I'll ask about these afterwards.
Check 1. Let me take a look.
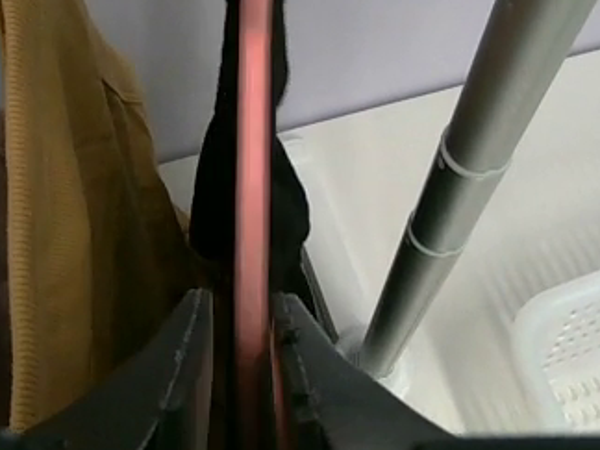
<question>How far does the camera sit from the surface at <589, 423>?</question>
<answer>I'd estimate 49.8 centimetres.</answer>
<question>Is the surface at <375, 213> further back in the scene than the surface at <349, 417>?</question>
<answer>Yes.</answer>
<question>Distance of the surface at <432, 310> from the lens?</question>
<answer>53.2 centimetres, roughly.</answer>
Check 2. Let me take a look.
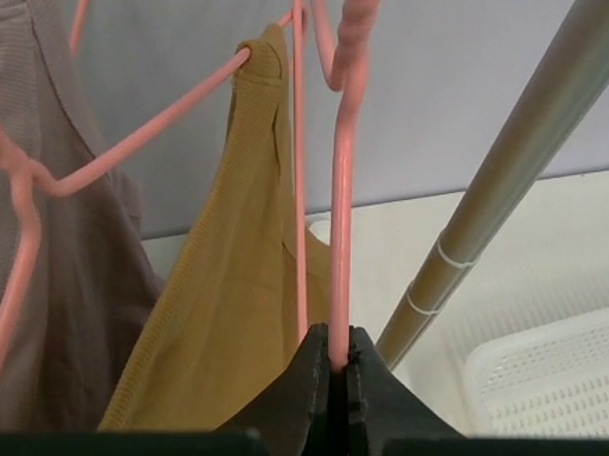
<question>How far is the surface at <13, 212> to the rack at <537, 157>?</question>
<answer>Straight line: 18.9 centimetres.</answer>
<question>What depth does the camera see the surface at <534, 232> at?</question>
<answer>Somewhere near 63.5 centimetres.</answer>
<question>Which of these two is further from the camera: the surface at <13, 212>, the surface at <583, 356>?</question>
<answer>The surface at <583, 356> is the more distant one.</answer>
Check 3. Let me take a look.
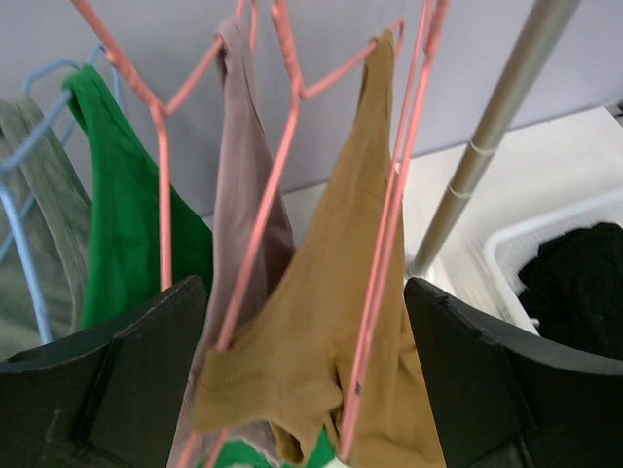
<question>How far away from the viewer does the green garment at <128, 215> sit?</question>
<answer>Depth: 26.3 centimetres.</answer>
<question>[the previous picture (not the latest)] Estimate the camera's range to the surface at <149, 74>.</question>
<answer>Around 40.0 centimetres.</answer>
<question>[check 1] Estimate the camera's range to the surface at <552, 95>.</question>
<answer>Roughly 61.8 centimetres.</answer>
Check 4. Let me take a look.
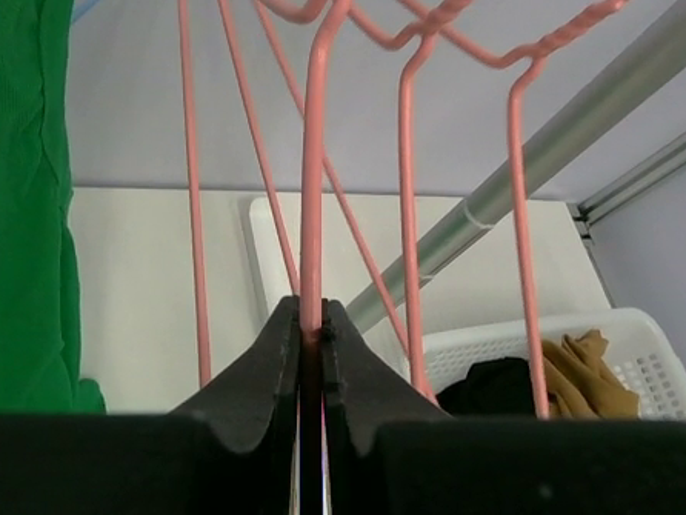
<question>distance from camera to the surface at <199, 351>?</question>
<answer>Somewhere near 53.0 centimetres.</answer>
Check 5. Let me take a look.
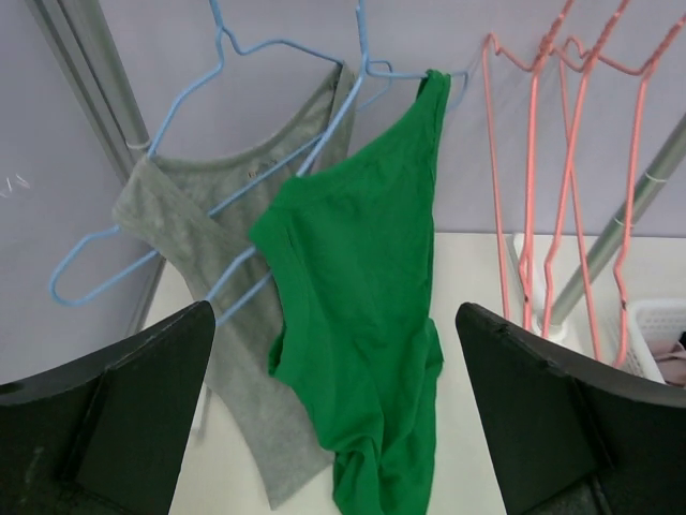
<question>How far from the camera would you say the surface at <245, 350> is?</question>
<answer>Maybe 47.7 centimetres.</answer>
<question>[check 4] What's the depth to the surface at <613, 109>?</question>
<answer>About 23.8 centimetres.</answer>
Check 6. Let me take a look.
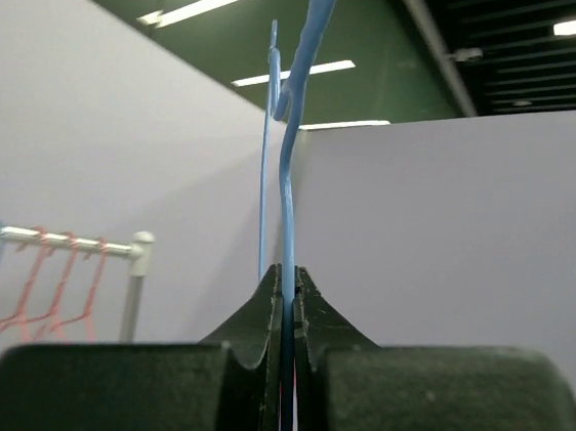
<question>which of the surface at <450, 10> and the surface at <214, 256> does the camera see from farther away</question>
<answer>The surface at <450, 10> is the farther one.</answer>
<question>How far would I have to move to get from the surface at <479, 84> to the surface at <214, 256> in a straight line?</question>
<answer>Approximately 148.3 centimetres.</answer>
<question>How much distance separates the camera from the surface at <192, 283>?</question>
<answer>It's about 91.7 centimetres away.</answer>
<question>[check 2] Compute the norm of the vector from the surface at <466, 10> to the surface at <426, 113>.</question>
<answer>11.4 centimetres or so.</answer>
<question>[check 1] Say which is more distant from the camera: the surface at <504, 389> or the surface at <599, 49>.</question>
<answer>I'd go with the surface at <599, 49>.</answer>
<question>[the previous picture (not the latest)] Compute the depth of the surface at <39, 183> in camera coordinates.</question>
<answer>I'd estimate 46.5 centimetres.</answer>
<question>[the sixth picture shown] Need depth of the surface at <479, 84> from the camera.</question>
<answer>I'd estimate 177.5 centimetres.</answer>
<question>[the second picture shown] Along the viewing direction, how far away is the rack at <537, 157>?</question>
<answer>17.5 centimetres from the camera.</answer>
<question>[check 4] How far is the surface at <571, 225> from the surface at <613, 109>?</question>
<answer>Just about 66.4 centimetres.</answer>
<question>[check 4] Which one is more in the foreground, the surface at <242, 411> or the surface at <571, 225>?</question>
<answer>The surface at <242, 411> is nearer.</answer>
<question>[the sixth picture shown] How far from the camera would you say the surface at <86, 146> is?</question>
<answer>About 70.2 centimetres.</answer>
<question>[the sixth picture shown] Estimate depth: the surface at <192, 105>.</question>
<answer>Somewhere near 87.0 centimetres.</answer>
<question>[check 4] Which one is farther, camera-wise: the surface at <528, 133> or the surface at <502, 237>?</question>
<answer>My answer is the surface at <502, 237>.</answer>
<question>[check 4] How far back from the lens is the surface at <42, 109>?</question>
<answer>Its depth is about 24.8 centimetres.</answer>
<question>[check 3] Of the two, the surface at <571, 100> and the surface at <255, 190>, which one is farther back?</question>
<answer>The surface at <571, 100>, by depth.</answer>
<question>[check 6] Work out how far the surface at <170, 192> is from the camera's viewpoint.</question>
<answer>Around 84.9 centimetres.</answer>
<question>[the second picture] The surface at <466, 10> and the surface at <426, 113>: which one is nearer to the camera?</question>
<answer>Going with the surface at <466, 10>.</answer>
